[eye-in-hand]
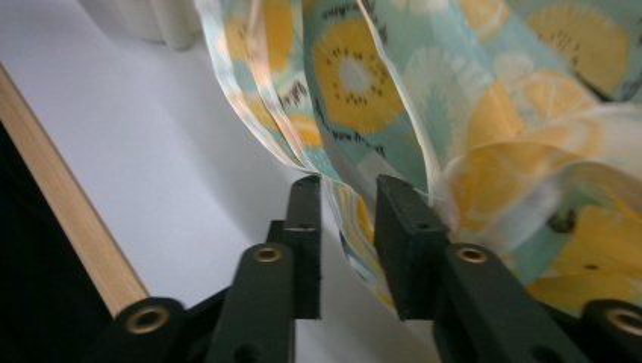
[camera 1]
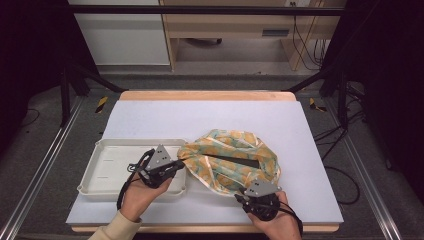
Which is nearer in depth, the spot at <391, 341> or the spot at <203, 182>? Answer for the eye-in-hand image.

The spot at <391, 341>

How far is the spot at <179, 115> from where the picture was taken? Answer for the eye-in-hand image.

17.8 cm

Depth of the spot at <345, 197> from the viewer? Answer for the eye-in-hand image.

10.2 cm

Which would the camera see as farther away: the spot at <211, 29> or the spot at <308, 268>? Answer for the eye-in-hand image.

The spot at <211, 29>

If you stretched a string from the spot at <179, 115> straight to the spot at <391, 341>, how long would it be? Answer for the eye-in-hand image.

15.1 cm

